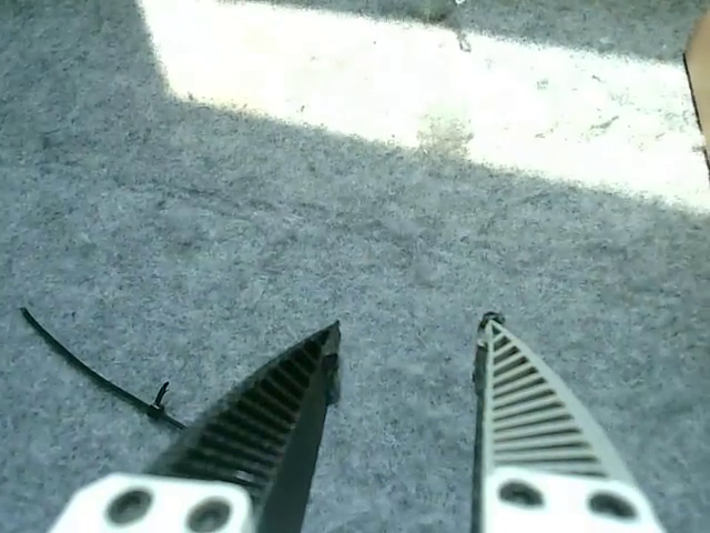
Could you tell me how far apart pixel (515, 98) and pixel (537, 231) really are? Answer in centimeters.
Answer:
6.4 cm
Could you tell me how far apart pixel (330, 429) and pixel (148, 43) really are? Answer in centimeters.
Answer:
20.6 cm
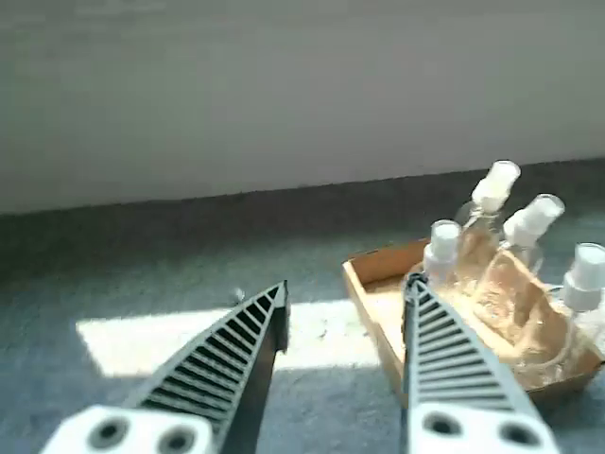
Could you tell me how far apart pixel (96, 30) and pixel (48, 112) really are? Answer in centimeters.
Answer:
11.3 cm
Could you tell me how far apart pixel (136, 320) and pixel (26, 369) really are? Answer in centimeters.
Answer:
10.1 cm
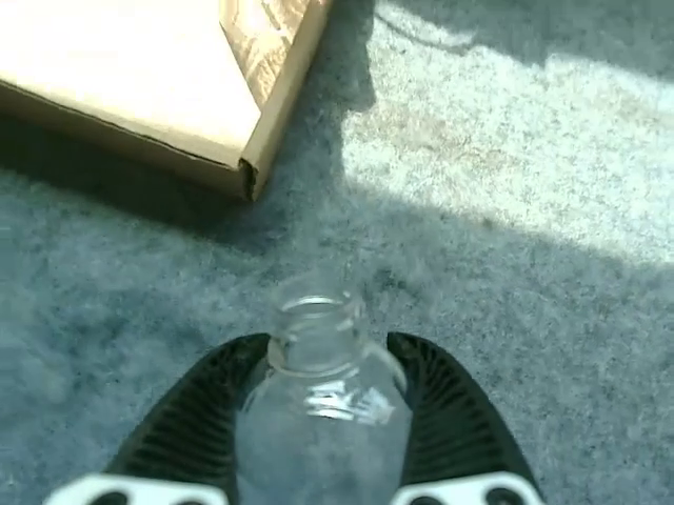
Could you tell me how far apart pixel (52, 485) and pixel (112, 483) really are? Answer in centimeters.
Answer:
12.4 cm
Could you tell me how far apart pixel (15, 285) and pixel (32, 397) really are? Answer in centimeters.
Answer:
4.1 cm
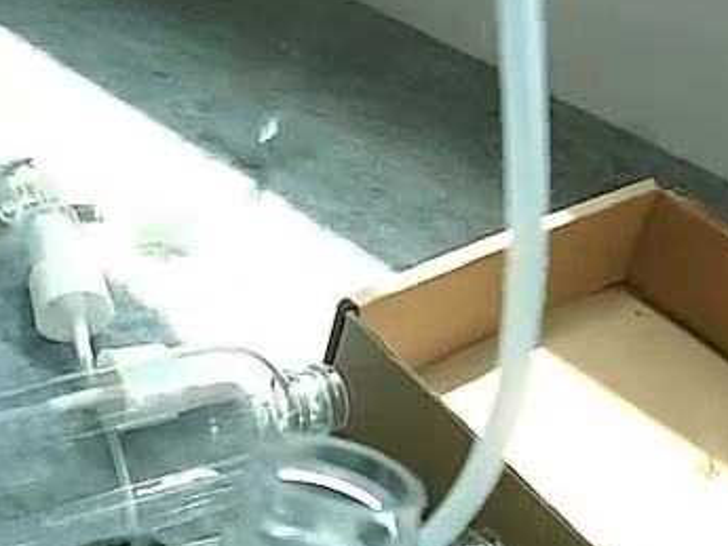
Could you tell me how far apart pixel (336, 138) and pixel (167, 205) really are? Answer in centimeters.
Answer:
9.4 cm
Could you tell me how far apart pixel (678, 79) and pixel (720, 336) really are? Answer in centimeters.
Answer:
16.0 cm
